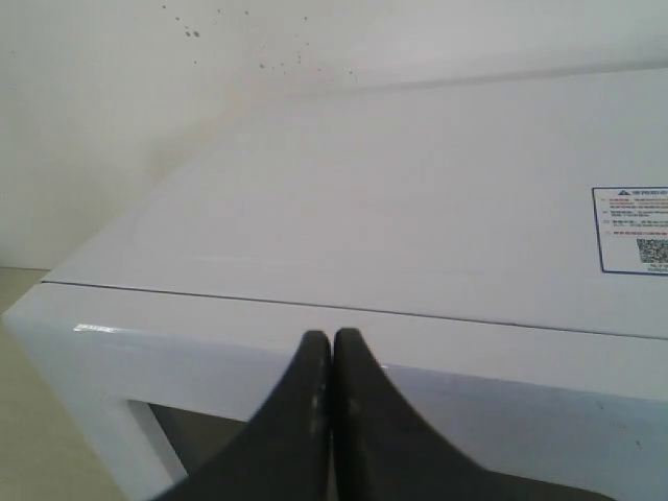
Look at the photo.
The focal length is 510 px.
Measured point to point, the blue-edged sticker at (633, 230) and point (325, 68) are 33.2 centimetres apart.
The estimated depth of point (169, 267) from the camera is 26.3 centimetres.
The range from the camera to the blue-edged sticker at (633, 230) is 21.2 centimetres.
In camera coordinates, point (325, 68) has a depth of 47.9 centimetres.
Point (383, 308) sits 20.5 centimetres from the camera.
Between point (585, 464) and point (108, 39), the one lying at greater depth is point (108, 39).
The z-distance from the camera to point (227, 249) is 26.8 centimetres.
